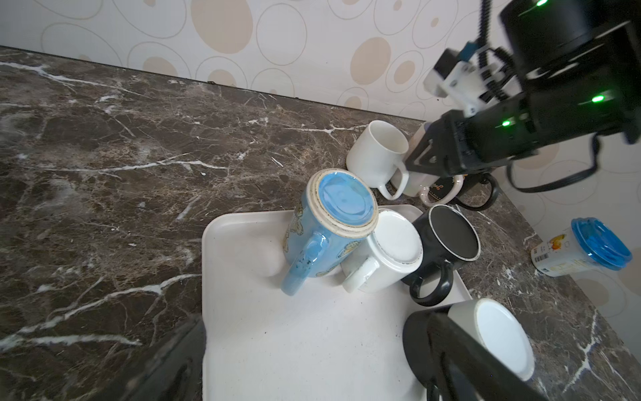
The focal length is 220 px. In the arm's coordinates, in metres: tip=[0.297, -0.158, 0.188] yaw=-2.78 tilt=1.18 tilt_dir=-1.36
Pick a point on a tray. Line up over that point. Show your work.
Tray: at (314, 344)
Spot straight below the gripper: (257, 370)
Error right in the picture ~ 0.060 m
Error up in the picture ~ 0.023 m
Picture right, in the arm's axes = (cos(yaw), sin(yaw)) = (cos(-2.78), sin(-2.78)) = (-0.935, -0.354)
Picture up, in the arm's axes = (-sin(yaw), cos(yaw)) = (0.354, -0.935)
Move = error right * picture right + error up * picture up = 0.060 * (-0.935, -0.354) + 0.023 * (0.354, -0.935) = (-0.048, -0.043) m
Goal = tip + move = (0.297, -0.158) + (-0.048, -0.043) = (0.249, -0.201) m
Distance to move = sqrt((-0.048)**2 + (-0.043)**2) = 0.064 m
Lined up to begin with (within 0.02 m)? 0.064 >= 0.02, so no
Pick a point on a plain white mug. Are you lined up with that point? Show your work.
Plain white mug: at (377, 152)
Spot straight below the gripper: (257, 370)
Error right in the picture ~ 0.145 m
Error up in the picture ~ 0.278 m
Picture right, in the arm's axes = (cos(yaw), sin(yaw)) = (cos(-2.78), sin(-2.78)) = (-0.935, -0.354)
Picture up, in the arm's axes = (-sin(yaw), cos(yaw)) = (0.354, -0.935)
Move = error right * picture right + error up * picture up = 0.145 * (-0.935, -0.354) + 0.278 * (0.354, -0.935) = (-0.037, -0.311) m
Goal = tip + move = (0.297, -0.158) + (-0.037, -0.311) = (0.260, -0.469) m
Distance to move = sqrt((-0.037)**2 + (-0.311)**2) = 0.313 m
Lined up (within 0.02 m)? 0.313 >= 0.02, so no
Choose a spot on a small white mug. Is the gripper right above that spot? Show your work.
Small white mug: at (388, 255)
Spot straight below the gripper: (257, 370)
Error right in the picture ~ 0.121 m
Error up in the picture ~ 0.096 m
Picture right, in the arm's axes = (cos(yaw), sin(yaw)) = (cos(-2.78), sin(-2.78)) = (-0.935, -0.354)
Picture up, in the arm's axes = (-sin(yaw), cos(yaw)) = (0.354, -0.935)
Move = error right * picture right + error up * picture up = 0.121 * (-0.935, -0.354) + 0.096 * (0.354, -0.935) = (-0.079, -0.133) m
Goal = tip + move = (0.297, -0.158) + (-0.079, -0.133) = (0.218, -0.291) m
Distance to move = sqrt((-0.079)**2 + (-0.133)**2) = 0.155 m
Lined up (within 0.02 m)? 0.155 >= 0.02, so no
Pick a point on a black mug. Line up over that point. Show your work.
Black mug: at (450, 241)
Spot straight below the gripper: (257, 370)
Error right in the picture ~ 0.208 m
Error up in the picture ~ 0.119 m
Picture right, in the arm's axes = (cos(yaw), sin(yaw)) = (cos(-2.78), sin(-2.78)) = (-0.935, -0.354)
Picture up, in the arm's axes = (-sin(yaw), cos(yaw)) = (0.354, -0.935)
Move = error right * picture right + error up * picture up = 0.208 * (-0.935, -0.354) + 0.119 * (0.354, -0.935) = (-0.152, -0.185) m
Goal = tip + move = (0.297, -0.158) + (-0.152, -0.185) = (0.145, -0.343) m
Distance to move = sqrt((-0.152)**2 + (-0.185)**2) = 0.239 m
Lined up to begin with (within 0.02 m)? 0.239 >= 0.02, so no
